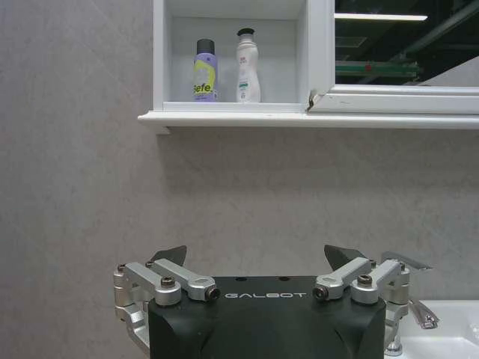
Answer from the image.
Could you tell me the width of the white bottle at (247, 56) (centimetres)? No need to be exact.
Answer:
4 centimetres.
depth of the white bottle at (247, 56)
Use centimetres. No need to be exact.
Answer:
55 centimetres.
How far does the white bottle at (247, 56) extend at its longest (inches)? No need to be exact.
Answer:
5 inches.
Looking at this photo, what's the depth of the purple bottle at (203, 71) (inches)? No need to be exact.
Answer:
21 inches.
